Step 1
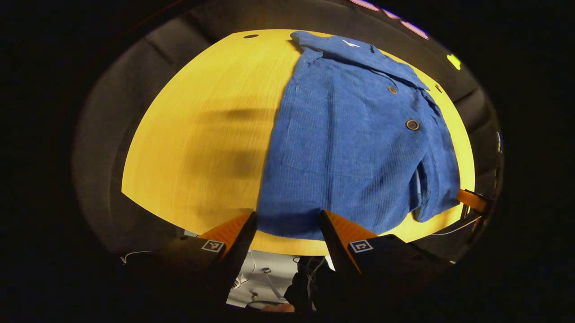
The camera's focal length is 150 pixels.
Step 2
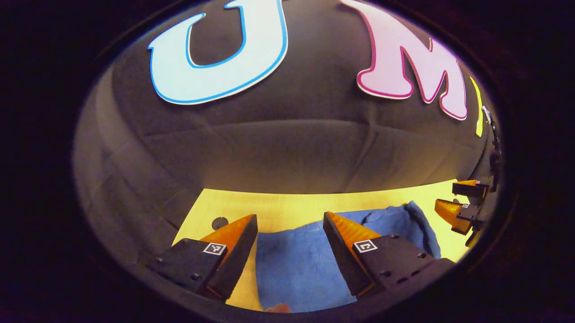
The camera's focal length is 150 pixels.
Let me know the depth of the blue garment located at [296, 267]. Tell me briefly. Close to 220 mm.
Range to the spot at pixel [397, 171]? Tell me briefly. Approximately 293 mm.
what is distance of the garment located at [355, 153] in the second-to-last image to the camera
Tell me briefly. About 169 mm.
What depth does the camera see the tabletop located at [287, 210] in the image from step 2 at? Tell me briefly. Approximately 366 mm.
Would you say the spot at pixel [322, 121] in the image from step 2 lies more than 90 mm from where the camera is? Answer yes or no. yes
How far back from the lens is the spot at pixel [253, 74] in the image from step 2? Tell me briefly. It's roughly 165 mm from the lens.
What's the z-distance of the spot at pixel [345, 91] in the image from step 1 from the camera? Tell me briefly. I'd estimate 192 mm.
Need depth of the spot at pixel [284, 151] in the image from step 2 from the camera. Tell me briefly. 278 mm.
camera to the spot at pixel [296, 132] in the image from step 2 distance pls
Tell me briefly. About 243 mm.
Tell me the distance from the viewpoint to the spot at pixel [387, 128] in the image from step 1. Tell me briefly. Around 173 mm.
